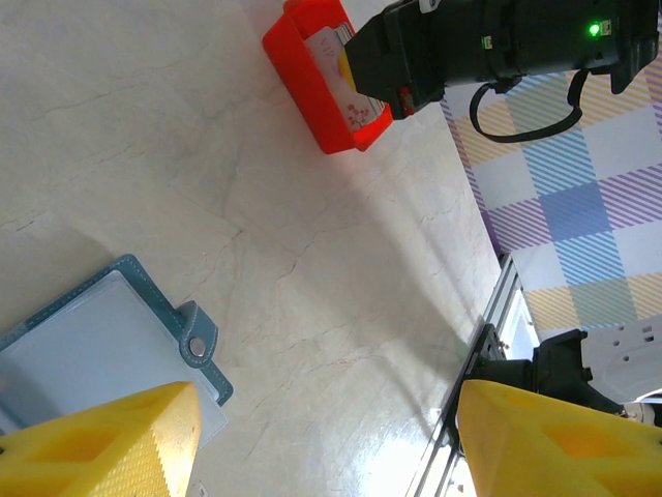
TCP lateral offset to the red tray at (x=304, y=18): left 1.7 cm
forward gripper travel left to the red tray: 32.3 cm
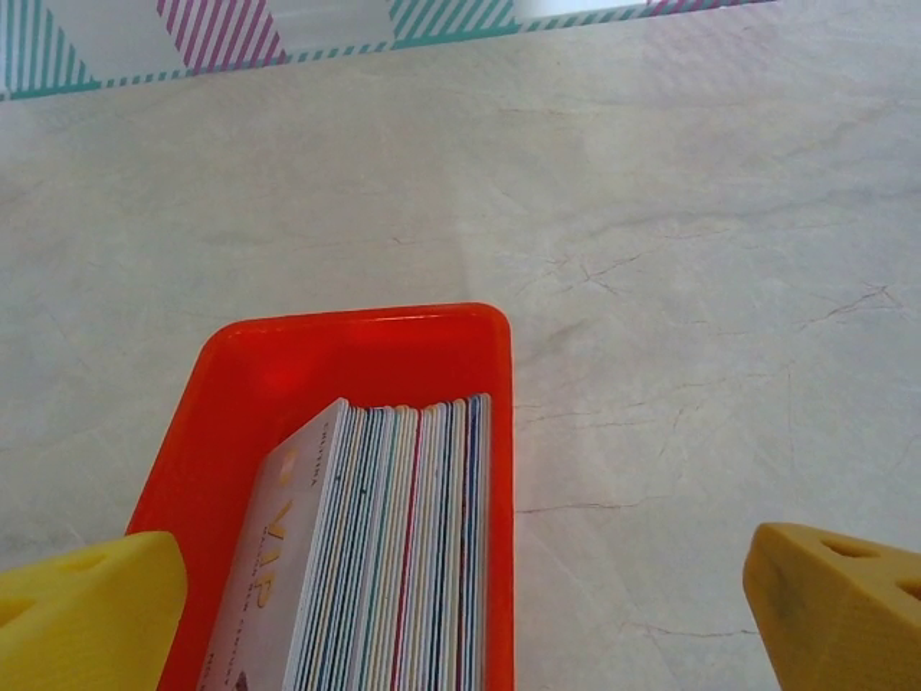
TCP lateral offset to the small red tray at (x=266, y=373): left 6.3 cm
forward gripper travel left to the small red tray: 9.2 cm
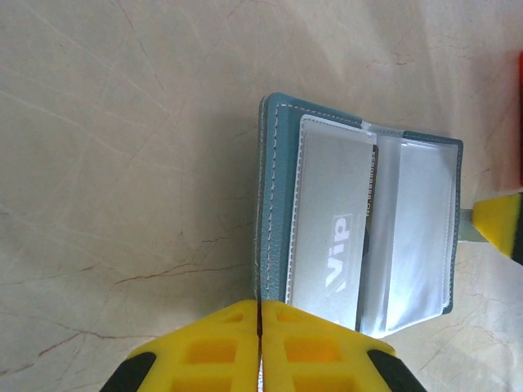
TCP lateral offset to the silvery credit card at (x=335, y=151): right 2.7 cm
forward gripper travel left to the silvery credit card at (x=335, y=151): 4.0 cm
